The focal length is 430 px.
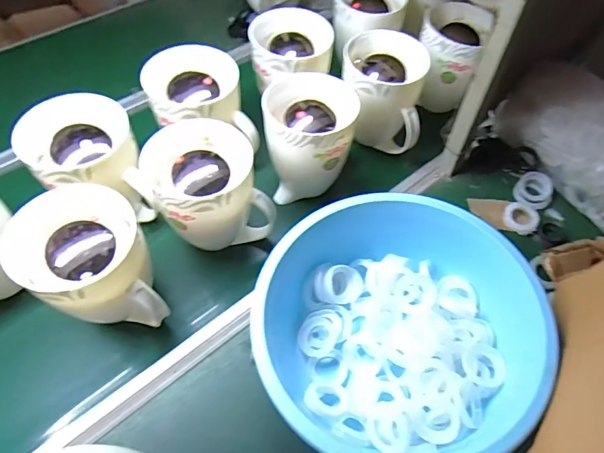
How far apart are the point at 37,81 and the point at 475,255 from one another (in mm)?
1148

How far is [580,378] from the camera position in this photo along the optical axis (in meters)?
0.45

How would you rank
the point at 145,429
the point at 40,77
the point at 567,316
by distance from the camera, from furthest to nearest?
the point at 40,77
the point at 145,429
the point at 567,316

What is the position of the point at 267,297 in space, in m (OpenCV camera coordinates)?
(-0.044, 0.091, 0.557)

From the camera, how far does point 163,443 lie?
0.59 m

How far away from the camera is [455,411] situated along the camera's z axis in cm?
51.3

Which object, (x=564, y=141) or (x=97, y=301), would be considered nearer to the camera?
(x=97, y=301)

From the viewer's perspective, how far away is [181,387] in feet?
2.05

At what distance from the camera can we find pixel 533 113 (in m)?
0.79

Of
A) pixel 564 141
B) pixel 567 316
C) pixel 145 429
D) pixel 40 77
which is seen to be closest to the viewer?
pixel 567 316

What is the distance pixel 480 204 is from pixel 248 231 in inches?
17.27

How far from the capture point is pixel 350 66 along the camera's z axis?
0.77 meters

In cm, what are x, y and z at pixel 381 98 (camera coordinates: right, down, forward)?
(13.8, -22.0, 73.0)

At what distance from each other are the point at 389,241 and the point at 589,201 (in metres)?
0.43

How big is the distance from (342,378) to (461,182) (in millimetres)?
457

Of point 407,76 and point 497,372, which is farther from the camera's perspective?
point 407,76

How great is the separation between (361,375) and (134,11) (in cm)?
112.5

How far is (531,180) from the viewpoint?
82.3cm

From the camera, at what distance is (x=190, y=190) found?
0.64 m

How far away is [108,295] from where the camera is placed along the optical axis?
55.6 centimetres

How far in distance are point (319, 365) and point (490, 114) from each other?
2.114 ft

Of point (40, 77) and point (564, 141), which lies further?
point (40, 77)

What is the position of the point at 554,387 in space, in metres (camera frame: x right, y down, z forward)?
(0.285, 0.181, 0.466)
